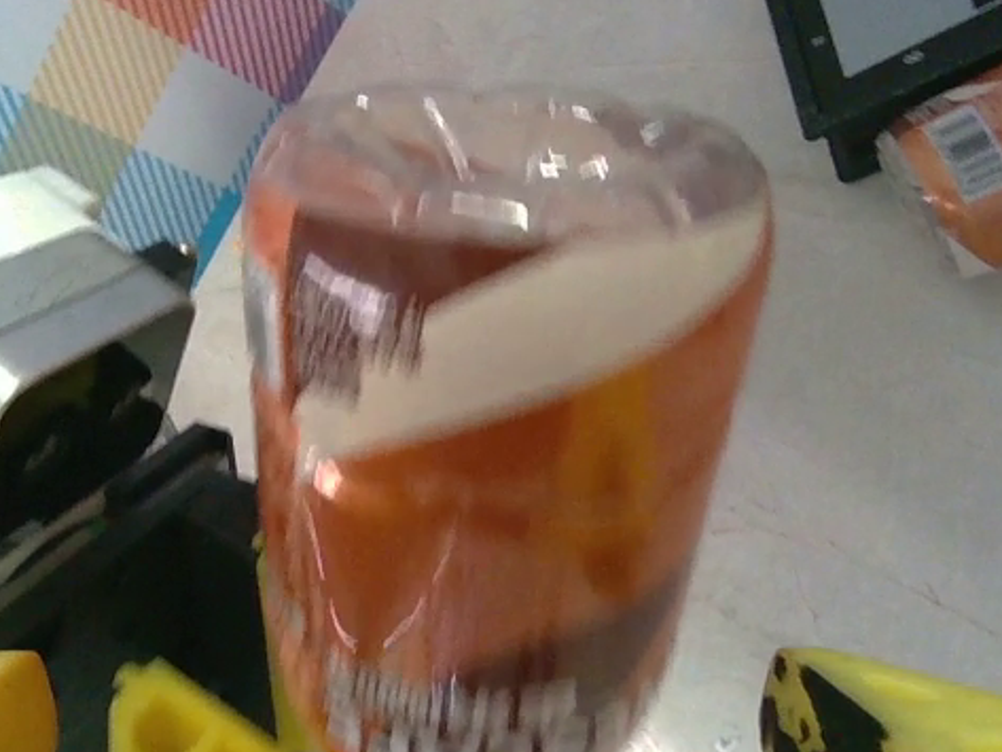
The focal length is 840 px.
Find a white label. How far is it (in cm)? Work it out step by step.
Pixel: (960, 134)
Edges: (948, 112), (993, 194)
Apparent size = √((993 - 948)² + (194 - 112)²) = 94 px
Real size ≈ 2.9 cm
Distance = focal length × real size / apparent size = 840 × 2.9 / 94 = 25.9 cm
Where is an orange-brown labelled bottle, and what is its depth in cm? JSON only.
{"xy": [509, 282], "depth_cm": 7.0}
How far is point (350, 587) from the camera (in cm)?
8.9
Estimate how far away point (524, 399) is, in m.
0.073
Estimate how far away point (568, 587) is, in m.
0.085
